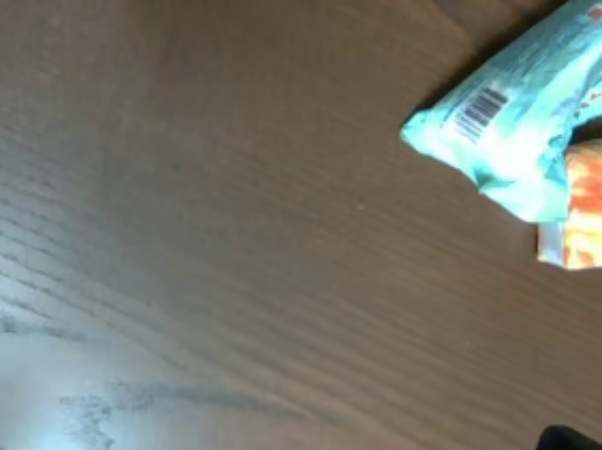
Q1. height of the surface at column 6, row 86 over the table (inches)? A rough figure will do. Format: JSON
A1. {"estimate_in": 0}

